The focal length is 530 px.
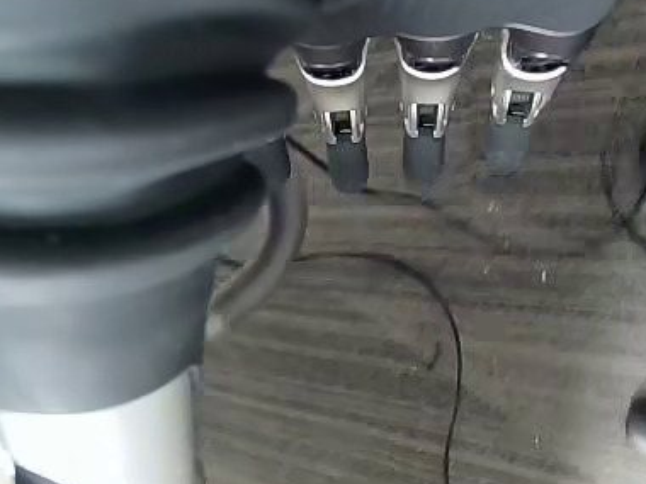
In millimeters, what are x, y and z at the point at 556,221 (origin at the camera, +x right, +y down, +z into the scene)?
(272, -23, 604)

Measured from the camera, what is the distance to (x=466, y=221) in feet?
2.195

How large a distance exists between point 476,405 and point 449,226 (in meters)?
0.244

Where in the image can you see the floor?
(565, 318)

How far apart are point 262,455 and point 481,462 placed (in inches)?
16.85

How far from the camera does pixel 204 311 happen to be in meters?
0.069

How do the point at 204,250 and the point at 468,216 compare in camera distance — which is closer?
the point at 204,250

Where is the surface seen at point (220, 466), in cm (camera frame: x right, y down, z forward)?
(-19.8, 43.9, 105.6)

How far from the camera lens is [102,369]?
59 mm

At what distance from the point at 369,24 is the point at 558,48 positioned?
5.2 centimetres

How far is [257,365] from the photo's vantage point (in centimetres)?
94.4

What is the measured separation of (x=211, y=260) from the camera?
0.064 metres

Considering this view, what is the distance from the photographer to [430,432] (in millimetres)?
750

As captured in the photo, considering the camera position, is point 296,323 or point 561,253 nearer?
point 561,253

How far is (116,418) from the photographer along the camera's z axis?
0.203ft

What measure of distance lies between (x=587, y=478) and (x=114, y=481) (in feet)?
2.342

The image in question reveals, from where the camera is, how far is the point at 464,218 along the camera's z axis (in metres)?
0.670
